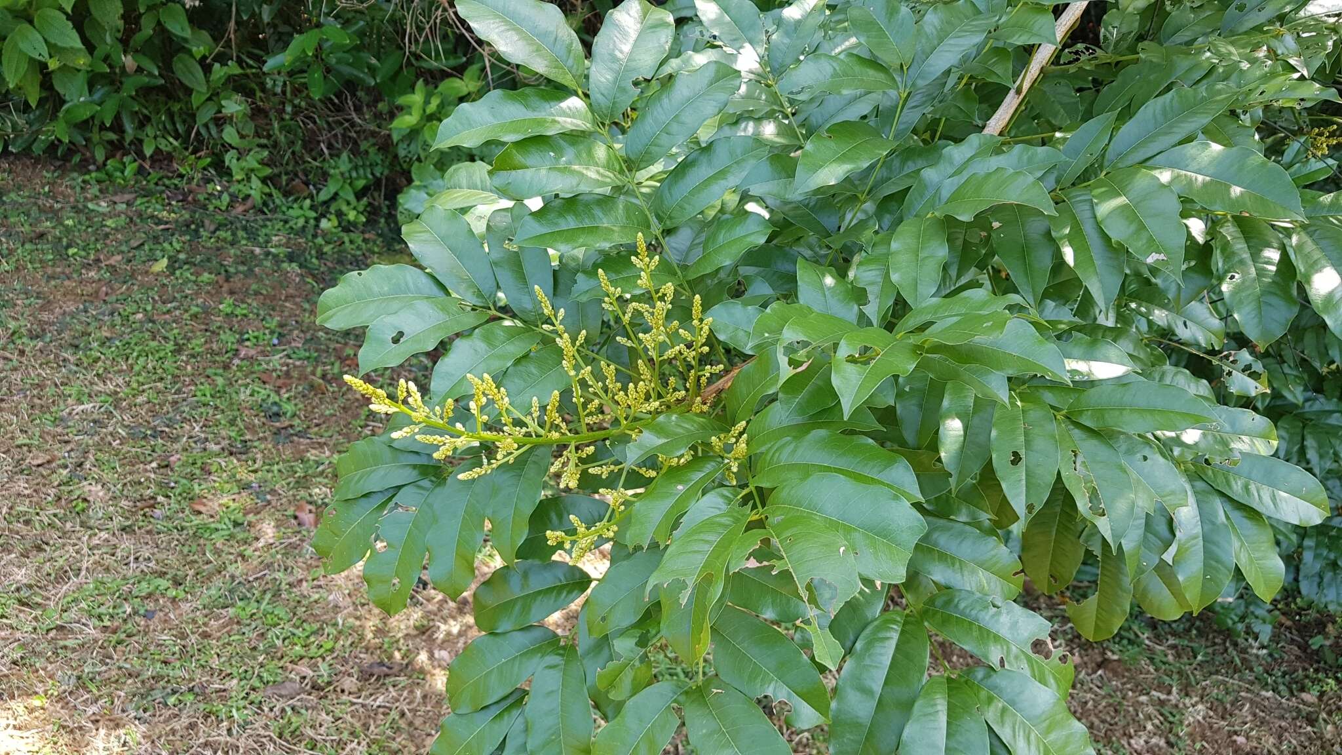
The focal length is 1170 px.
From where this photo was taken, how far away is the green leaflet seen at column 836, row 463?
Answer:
The green leaflet seen at column 836, row 463 sits about 89.7 cm away.
